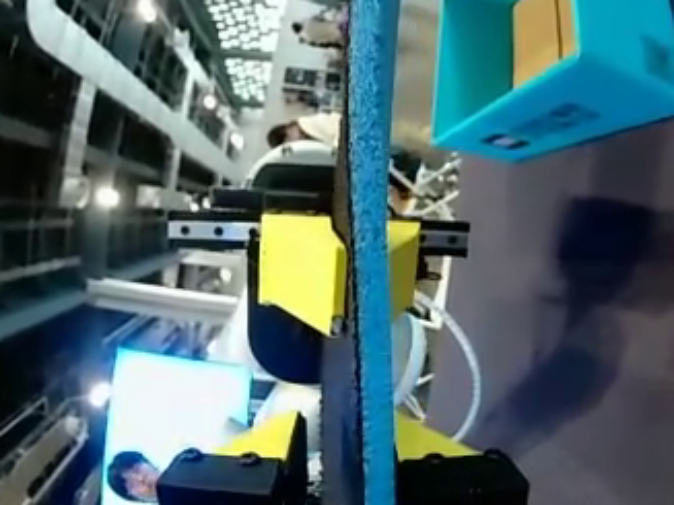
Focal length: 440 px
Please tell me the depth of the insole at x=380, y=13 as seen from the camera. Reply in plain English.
The distance between the lens and the insole at x=380, y=13 is 0.053 meters.
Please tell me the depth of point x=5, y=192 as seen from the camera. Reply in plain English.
The distance between the lens and point x=5, y=192 is 4.513 meters.
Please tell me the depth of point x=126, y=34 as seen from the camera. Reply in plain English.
The distance between the lens and point x=126, y=34 is 5.937 meters.
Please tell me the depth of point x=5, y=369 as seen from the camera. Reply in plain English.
The distance between the lens and point x=5, y=369 is 4.339 meters.
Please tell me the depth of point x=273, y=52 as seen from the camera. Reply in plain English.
The distance between the lens and point x=273, y=52 is 7.208 meters.
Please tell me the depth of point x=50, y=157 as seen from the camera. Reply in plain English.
The distance between the lens and point x=50, y=157 is 5.310 meters.
